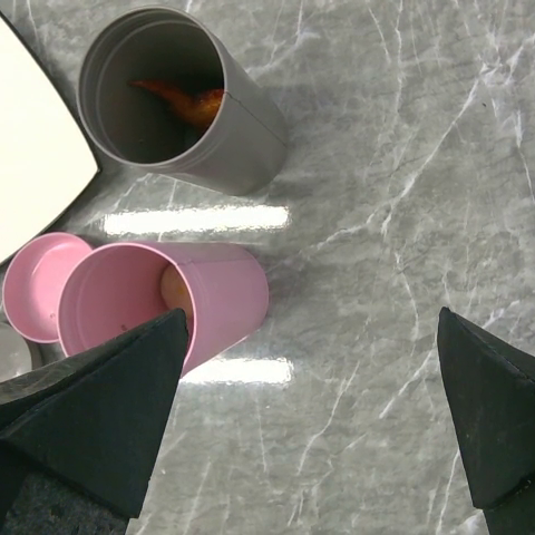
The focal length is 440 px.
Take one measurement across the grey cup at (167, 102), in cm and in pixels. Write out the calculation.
Real size ~ 17.4 cm
Opposite edges: (99, 34), (256, 191)
Apparent size = sqrt((256 - 99)**2 + (191 - 34)**2) = 222 px
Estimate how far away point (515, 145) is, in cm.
39.1
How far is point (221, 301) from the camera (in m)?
0.316
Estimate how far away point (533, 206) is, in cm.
39.1
